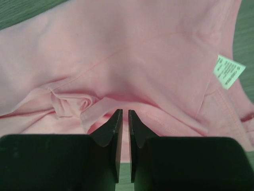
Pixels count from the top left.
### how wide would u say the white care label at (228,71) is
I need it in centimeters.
Close to 3 centimeters.

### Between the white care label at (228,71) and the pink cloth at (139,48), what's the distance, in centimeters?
roughly 10 centimeters

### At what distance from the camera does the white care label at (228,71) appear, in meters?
The camera is 0.17 meters from the white care label at (228,71).

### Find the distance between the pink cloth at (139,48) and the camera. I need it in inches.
Its depth is about 7 inches.

